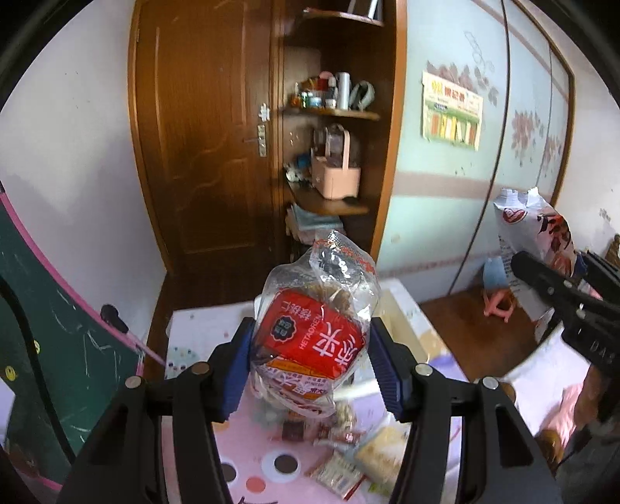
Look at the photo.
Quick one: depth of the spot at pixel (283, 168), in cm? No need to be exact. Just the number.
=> 138
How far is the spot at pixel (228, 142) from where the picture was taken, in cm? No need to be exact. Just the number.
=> 122
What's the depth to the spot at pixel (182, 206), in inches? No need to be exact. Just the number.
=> 54
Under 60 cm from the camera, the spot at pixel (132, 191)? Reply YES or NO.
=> NO
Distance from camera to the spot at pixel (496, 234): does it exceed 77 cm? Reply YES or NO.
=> YES
